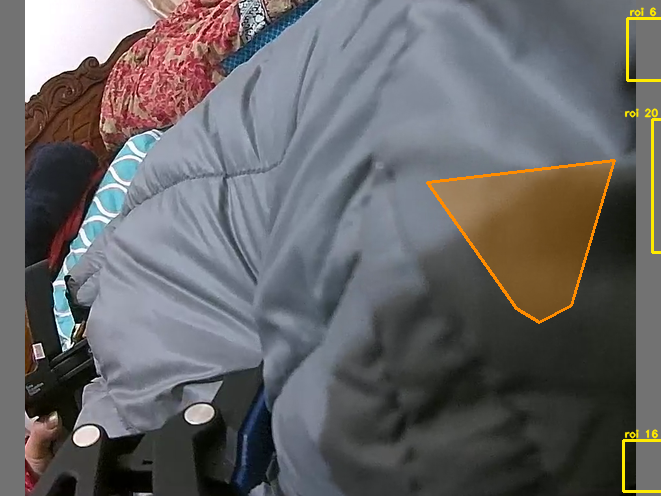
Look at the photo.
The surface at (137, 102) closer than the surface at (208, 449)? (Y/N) N
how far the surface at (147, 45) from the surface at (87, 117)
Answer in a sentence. From the surface at (147, 45) to the surface at (87, 117) it is 336 millimetres.
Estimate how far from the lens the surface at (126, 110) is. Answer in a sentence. The distance from the camera to the surface at (126, 110) is 1074 millimetres.
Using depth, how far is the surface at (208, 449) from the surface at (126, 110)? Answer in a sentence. The distance of the surface at (208, 449) from the surface at (126, 110) is about 1261 millimetres.
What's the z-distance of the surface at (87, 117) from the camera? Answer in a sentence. The photo places the surface at (87, 117) at a depth of 1195 millimetres.
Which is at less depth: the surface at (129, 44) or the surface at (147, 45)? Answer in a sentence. Of the surface at (129, 44) and the surface at (147, 45), the one in front from the camera's view is the surface at (147, 45).
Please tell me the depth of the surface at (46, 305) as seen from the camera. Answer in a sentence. The estimated depth of the surface at (46, 305) from the camera is 274 millimetres.
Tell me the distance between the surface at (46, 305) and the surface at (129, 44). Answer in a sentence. The segment joining the surface at (46, 305) and the surface at (129, 44) has a length of 1454 millimetres.
